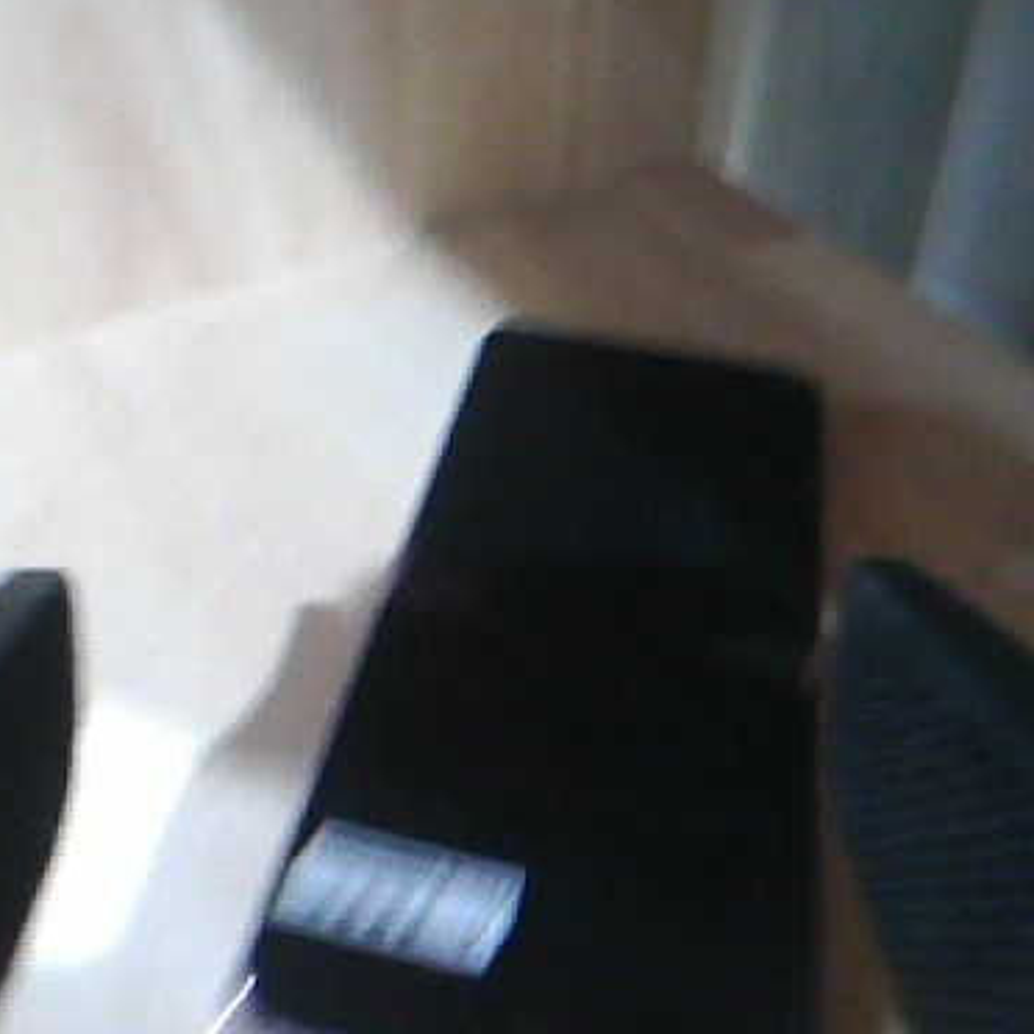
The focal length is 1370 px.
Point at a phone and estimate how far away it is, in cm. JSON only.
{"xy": [554, 838], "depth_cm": 21.2}
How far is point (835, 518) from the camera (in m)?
0.284
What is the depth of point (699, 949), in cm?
19.9
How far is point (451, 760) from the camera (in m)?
0.224
